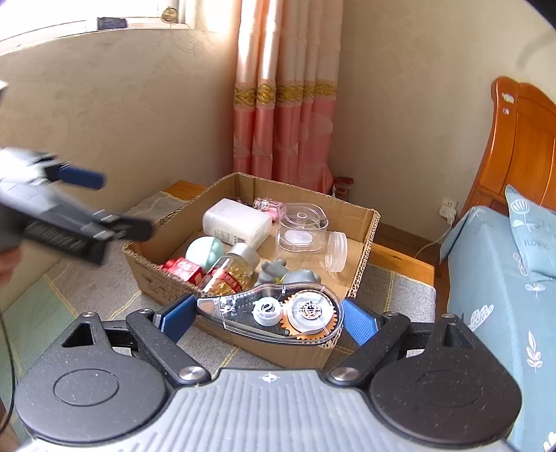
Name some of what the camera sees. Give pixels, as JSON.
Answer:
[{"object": "clear correction tape dispenser", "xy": [275, 313]}]

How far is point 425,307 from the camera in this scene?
317 millimetres

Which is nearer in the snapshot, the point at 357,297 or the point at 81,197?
the point at 357,297

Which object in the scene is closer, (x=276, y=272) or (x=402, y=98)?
(x=276, y=272)

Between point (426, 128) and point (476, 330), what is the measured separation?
89.2cm

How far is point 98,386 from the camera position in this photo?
4.3 cm

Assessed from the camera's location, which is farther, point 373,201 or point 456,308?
point 373,201

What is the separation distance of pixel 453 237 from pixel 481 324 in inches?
21.55

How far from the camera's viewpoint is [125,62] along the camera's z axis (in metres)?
0.33

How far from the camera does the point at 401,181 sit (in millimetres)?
1164

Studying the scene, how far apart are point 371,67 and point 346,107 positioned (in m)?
0.24

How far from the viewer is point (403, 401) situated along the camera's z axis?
0.04 meters

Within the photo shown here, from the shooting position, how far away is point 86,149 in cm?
34.2

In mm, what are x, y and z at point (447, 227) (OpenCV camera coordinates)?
(949, -61, 1154)

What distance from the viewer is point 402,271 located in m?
0.37

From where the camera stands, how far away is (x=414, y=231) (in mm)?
1273

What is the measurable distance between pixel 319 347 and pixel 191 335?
0.510 ft

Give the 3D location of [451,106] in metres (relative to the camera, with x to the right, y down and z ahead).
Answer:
(0.813, -0.594, 0.839)
